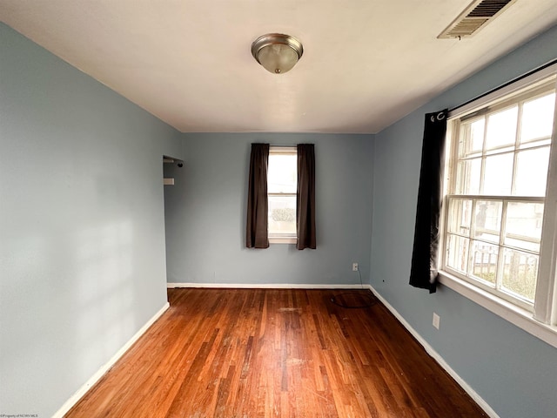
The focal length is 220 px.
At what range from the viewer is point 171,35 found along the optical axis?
122 centimetres

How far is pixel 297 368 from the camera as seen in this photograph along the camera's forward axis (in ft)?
6.20

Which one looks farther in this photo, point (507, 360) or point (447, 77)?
point (447, 77)

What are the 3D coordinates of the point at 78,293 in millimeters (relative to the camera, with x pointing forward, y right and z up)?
(1615, -1468, -624)

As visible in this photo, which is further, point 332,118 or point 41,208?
point 332,118

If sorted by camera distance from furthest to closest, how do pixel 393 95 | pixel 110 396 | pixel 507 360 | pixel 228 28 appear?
1. pixel 393 95
2. pixel 110 396
3. pixel 507 360
4. pixel 228 28

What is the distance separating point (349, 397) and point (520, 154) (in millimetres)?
2022

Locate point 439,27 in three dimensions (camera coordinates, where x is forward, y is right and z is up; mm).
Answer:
(1159, 851, 957)

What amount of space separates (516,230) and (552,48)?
1.02 m

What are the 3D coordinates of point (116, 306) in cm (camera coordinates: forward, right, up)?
(201, -148, -89)

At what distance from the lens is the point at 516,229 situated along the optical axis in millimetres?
1413

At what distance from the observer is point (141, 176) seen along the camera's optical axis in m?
2.35

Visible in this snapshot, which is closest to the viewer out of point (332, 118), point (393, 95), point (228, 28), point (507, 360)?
point (228, 28)

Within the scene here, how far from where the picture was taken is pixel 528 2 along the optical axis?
3.29 feet

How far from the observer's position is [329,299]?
3.16 meters

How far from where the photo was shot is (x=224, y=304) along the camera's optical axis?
118 inches

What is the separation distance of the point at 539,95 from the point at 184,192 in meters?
3.68

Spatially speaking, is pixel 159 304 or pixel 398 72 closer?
pixel 398 72

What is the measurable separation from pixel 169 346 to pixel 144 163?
1.91 metres

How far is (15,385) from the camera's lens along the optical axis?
3.99 feet

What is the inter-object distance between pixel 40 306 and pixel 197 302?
1.88 m

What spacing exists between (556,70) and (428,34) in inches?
26.0

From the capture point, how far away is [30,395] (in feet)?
4.23
